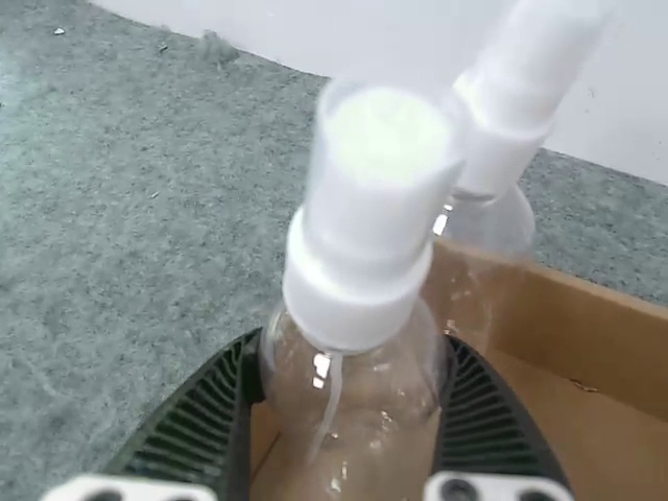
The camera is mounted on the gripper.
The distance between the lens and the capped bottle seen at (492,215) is 12.1cm.
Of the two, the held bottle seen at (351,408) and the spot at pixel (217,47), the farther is the spot at pixel (217,47).
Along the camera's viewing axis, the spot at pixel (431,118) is 6.4cm out.
